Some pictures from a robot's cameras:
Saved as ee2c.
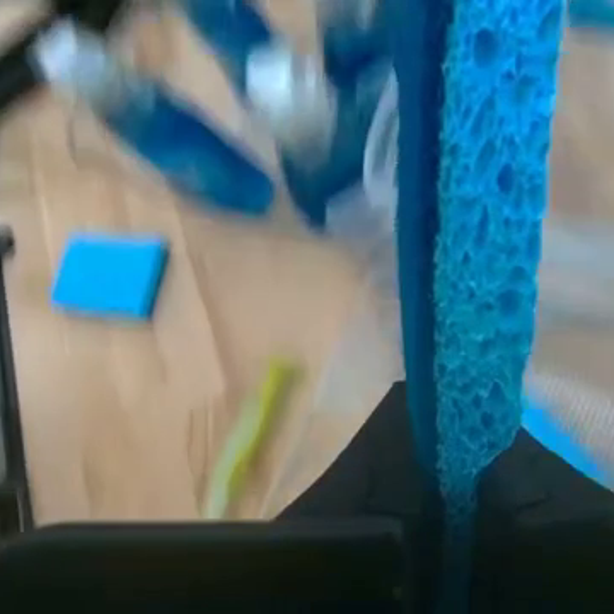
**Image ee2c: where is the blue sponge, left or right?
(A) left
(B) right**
(A)

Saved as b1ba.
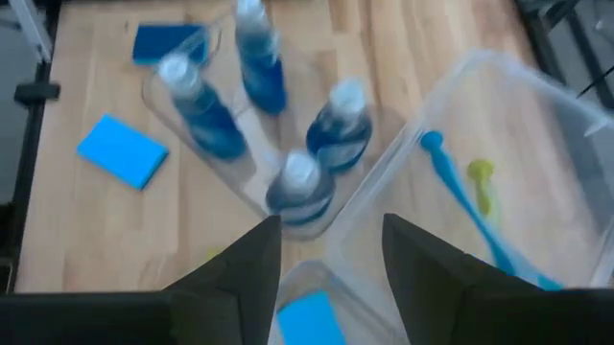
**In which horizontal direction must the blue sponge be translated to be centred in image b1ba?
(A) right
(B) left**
(A)

